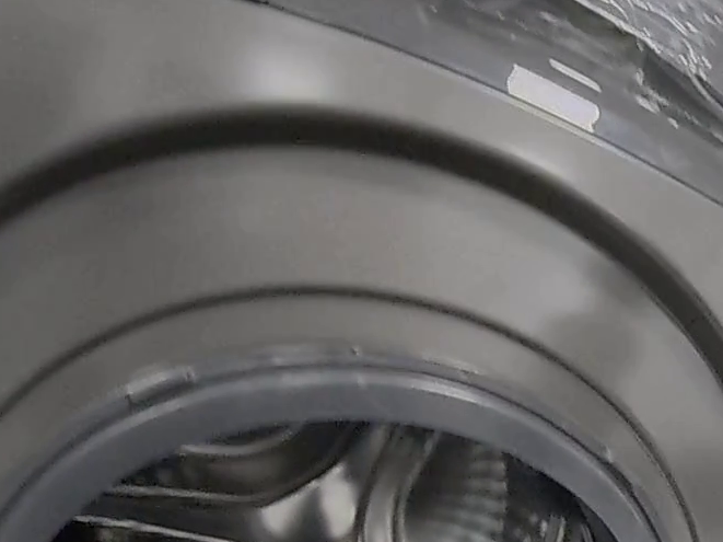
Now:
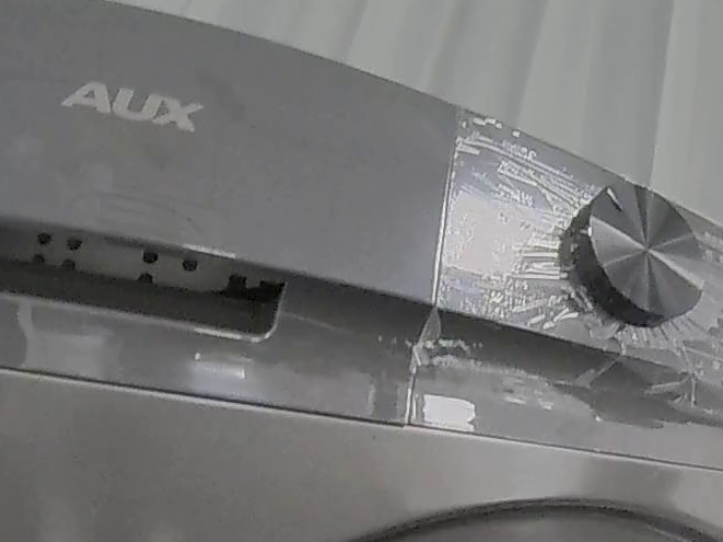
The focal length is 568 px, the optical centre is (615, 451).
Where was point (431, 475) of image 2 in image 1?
[280, 63]
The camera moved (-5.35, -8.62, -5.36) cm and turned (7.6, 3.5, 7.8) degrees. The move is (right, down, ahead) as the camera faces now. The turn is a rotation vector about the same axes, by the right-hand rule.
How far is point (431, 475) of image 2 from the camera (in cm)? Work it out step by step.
Same point in image 1: (280, 63)
Lens distortion: too large to triangulate
Depth ≈ 18.6 cm
